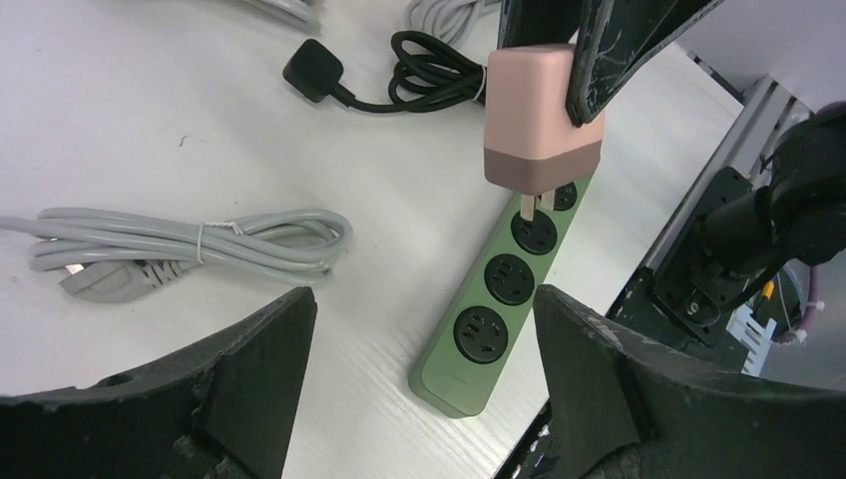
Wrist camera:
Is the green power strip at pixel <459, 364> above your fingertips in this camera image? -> Nope.
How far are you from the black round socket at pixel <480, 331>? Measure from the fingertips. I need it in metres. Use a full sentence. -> The straight-line distance between the gripper tips and the black round socket at pixel <480, 331> is 0.133 m.
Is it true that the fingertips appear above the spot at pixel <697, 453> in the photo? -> Yep.
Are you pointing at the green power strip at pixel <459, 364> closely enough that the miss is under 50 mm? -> nope
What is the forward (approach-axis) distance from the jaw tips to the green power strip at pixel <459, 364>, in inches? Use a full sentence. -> For the fingertips to be even with the green power strip at pixel <459, 364>, the arm must advance 1.1 in.
